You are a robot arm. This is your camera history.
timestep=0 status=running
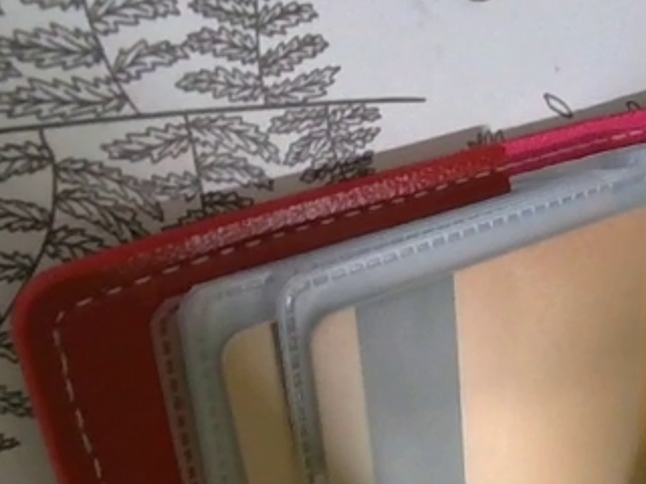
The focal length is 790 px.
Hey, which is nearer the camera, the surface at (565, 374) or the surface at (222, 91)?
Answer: surface at (222, 91)
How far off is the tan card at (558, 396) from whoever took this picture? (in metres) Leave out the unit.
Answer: 0.101
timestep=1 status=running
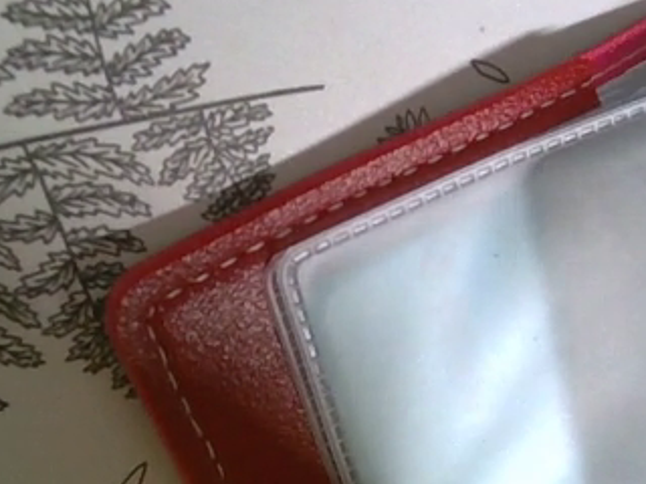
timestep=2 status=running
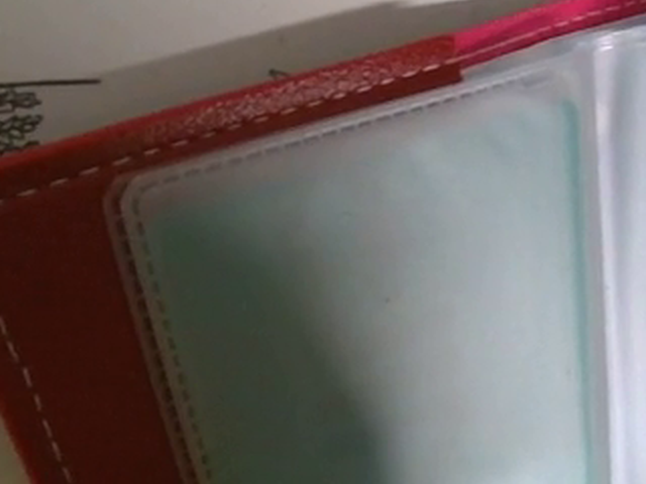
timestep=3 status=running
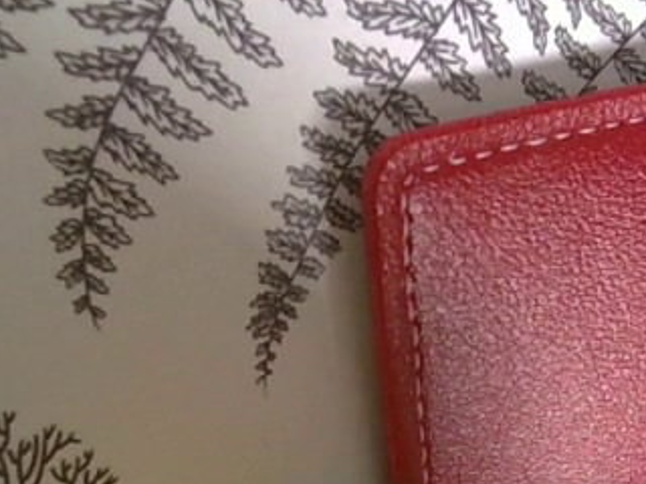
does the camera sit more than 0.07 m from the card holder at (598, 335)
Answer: Yes
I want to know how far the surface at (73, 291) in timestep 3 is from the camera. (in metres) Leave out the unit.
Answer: 0.069
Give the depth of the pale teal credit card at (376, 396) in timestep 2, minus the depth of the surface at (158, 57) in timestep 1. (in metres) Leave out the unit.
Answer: 0.026
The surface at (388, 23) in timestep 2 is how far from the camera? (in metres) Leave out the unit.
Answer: 0.093
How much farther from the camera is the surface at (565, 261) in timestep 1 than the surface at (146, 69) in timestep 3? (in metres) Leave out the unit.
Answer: 0.020
